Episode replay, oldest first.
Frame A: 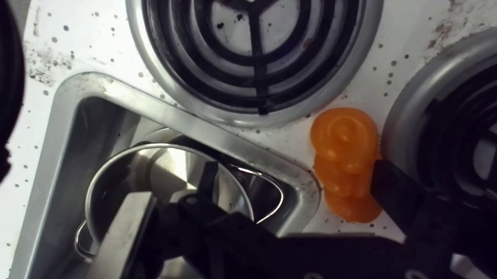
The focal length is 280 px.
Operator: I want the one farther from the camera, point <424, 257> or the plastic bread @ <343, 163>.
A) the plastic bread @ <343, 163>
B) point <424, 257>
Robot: A
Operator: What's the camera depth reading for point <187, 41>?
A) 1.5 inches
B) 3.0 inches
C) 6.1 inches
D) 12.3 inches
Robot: C
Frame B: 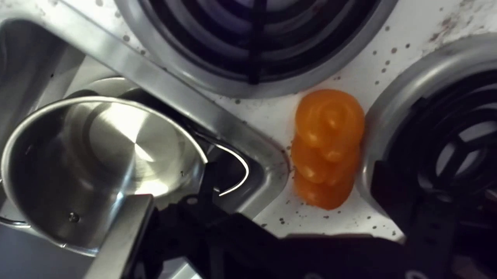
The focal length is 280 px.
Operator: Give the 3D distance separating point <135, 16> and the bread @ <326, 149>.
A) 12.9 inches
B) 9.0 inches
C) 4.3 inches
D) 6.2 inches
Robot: C
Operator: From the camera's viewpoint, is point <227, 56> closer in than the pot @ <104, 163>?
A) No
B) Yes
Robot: B
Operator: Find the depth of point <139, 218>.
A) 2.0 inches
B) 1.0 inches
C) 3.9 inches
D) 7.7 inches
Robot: C
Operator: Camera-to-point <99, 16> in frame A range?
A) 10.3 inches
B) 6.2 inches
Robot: B
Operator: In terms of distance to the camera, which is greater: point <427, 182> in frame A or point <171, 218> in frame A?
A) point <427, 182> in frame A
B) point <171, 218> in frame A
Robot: A
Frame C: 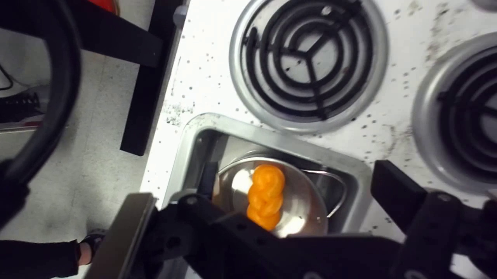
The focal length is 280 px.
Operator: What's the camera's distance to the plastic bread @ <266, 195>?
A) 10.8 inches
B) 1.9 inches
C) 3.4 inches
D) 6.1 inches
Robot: A
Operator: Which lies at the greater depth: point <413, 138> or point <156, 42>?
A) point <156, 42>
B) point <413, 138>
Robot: A
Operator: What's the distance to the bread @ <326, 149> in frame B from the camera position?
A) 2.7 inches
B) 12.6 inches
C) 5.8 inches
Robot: C
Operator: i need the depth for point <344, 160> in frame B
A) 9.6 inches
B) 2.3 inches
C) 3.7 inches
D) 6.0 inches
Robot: D
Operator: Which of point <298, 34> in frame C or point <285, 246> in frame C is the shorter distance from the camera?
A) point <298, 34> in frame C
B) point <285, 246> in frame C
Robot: B
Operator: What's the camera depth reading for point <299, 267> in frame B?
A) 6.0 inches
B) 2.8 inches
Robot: B
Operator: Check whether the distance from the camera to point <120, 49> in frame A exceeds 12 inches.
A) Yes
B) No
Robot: B
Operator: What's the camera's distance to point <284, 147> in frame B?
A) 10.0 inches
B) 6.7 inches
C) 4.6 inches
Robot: B
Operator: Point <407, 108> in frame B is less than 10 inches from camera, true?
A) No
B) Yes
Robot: B
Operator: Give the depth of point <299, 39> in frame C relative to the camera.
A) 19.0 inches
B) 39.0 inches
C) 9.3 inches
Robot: C
